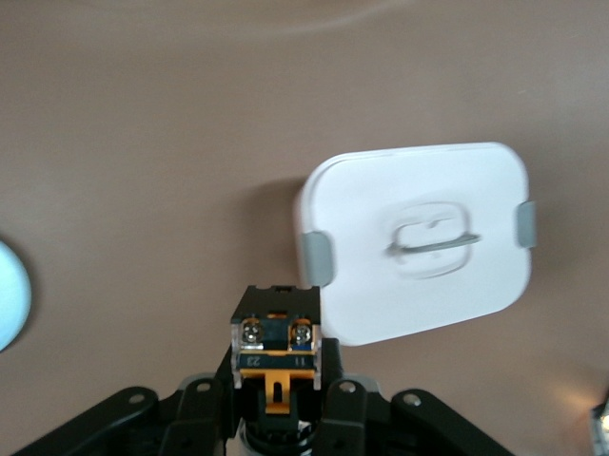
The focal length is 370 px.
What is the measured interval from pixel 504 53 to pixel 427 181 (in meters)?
0.38

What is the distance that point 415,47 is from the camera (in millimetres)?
606

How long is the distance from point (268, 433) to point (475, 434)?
0.07 m

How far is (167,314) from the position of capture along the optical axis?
1.756 ft

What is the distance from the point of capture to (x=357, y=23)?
22.61 inches

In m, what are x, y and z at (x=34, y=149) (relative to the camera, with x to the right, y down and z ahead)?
(-0.352, -0.107, 0.472)

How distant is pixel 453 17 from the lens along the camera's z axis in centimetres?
62.0

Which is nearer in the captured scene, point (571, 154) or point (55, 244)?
point (55, 244)

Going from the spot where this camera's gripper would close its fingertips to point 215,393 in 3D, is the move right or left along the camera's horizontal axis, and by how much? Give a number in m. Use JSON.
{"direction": "left", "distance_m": 0.018}

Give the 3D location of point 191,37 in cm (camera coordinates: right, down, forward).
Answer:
(-16.2, -27.2, 51.1)

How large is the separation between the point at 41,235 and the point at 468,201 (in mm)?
565

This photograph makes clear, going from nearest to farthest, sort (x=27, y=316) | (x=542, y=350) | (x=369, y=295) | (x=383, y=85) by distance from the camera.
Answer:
(x=369, y=295)
(x=27, y=316)
(x=383, y=85)
(x=542, y=350)

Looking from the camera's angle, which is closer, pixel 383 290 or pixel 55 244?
pixel 383 290

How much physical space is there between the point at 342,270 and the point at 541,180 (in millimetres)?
510

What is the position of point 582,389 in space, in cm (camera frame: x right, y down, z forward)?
(59.3, 33.9, 78.8)

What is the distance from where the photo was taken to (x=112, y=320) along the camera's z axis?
51.5 centimetres

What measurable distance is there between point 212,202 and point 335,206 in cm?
20.4

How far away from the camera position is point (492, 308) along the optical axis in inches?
20.12

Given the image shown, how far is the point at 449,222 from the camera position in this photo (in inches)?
18.77

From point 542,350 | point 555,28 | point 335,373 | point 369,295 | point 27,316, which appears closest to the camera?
point 335,373

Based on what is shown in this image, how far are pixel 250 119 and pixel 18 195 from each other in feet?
1.05

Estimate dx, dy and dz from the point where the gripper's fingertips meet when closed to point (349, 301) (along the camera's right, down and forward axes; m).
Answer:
(0.061, 0.022, 0.282)

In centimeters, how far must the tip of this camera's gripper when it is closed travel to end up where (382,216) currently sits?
31.3

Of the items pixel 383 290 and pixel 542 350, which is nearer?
pixel 383 290

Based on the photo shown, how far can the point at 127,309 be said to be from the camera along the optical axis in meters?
0.52

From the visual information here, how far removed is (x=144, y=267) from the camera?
1.708 feet

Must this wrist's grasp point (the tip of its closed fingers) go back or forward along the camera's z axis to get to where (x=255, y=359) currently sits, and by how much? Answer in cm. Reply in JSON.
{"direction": "back", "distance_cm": 4.5}
